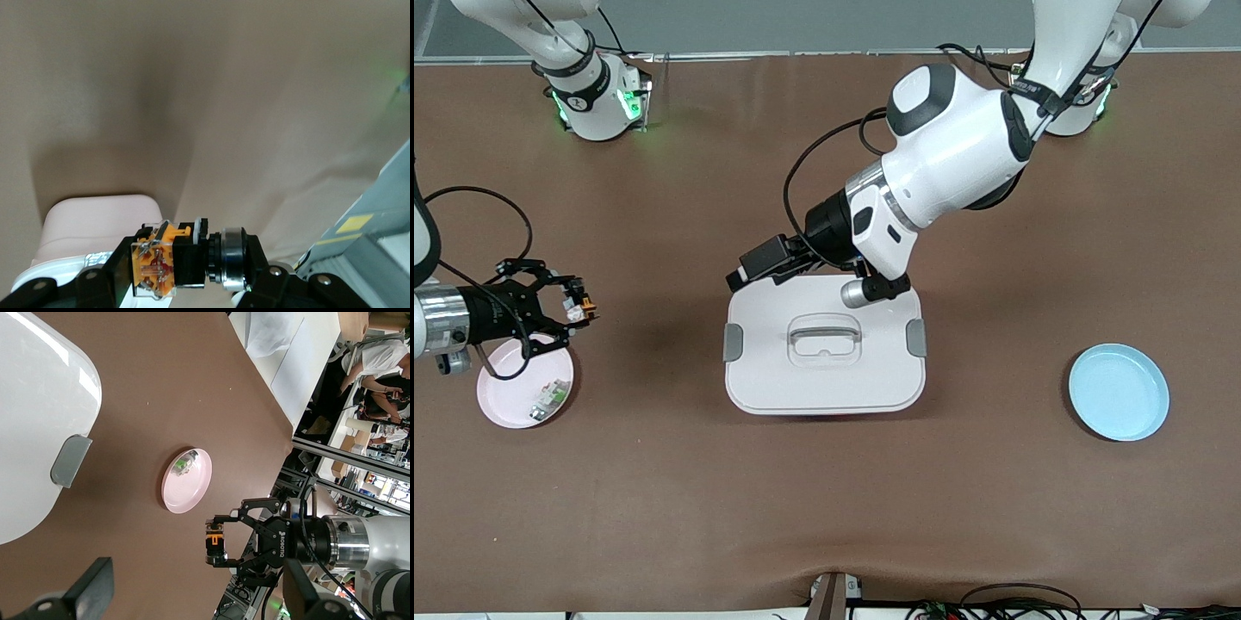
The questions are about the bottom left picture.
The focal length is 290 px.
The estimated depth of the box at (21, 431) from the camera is 28.9cm.
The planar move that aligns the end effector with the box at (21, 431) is 18.7cm to the left and 8.5cm up.
